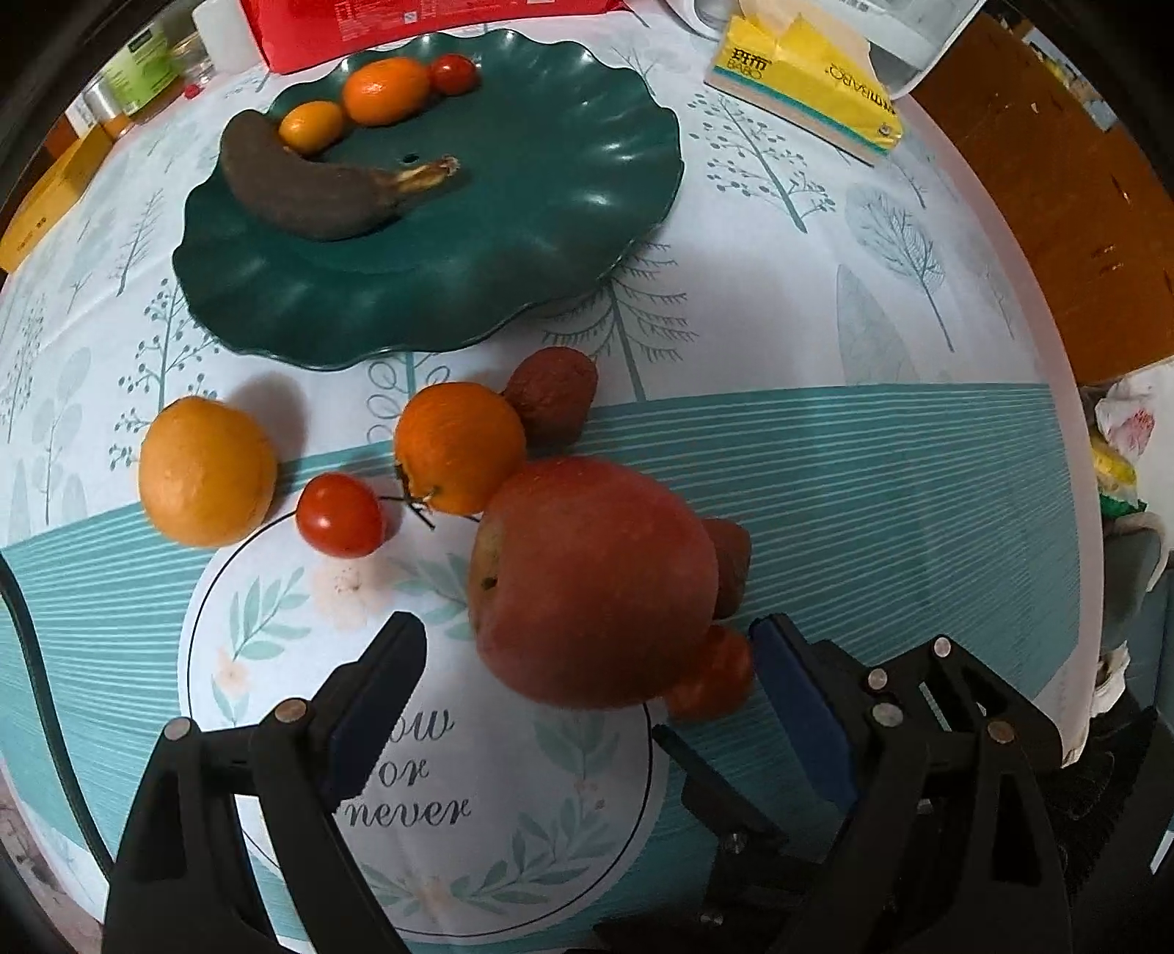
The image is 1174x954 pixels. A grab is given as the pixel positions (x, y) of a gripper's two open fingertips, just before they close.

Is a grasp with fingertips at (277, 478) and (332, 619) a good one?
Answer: No

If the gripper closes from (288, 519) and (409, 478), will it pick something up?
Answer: No

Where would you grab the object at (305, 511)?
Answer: [[342, 603], [362, 436]]

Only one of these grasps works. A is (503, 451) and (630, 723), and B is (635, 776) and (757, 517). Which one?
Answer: A

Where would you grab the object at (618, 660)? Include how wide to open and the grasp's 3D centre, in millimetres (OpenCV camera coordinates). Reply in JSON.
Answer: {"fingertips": [[510, 726], [655, 455]], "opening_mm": 85, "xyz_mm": [0, 25, 118]}

